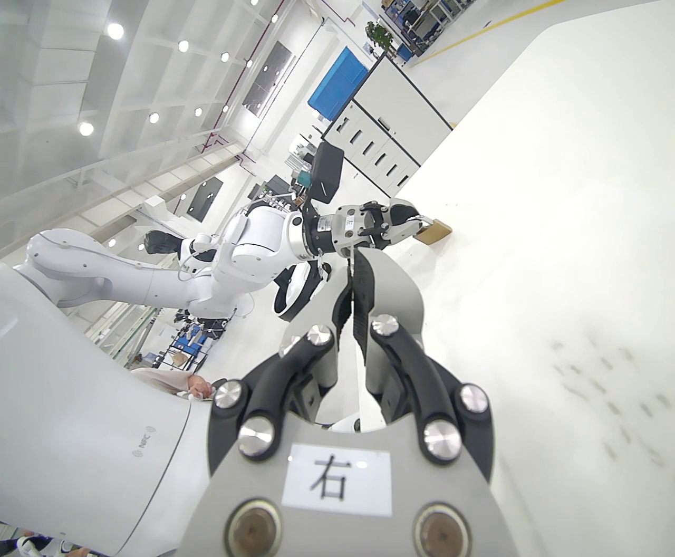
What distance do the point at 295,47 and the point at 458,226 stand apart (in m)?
6.584

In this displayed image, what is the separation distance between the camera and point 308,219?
35.6cm

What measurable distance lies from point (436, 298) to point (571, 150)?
210 millimetres

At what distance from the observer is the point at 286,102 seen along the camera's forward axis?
5387mm

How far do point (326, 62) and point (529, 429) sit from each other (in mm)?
6659

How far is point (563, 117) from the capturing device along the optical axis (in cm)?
28.2

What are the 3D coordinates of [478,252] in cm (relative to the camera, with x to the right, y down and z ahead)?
(15.9, -1.5, 28.8)

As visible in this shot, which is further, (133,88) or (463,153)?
(133,88)

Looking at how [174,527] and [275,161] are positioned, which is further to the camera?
[275,161]

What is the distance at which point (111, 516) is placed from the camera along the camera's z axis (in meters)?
0.253

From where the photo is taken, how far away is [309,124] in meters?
5.544

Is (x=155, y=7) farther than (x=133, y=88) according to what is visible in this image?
No

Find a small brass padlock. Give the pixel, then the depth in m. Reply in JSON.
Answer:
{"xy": [435, 232], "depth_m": 0.353}

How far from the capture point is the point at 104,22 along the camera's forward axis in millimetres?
2318

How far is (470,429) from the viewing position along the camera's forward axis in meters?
0.062

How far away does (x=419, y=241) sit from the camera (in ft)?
1.332

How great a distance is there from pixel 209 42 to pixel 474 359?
5.779 metres

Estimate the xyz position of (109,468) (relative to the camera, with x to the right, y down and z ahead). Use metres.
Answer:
(-0.282, 0.247, 0.272)
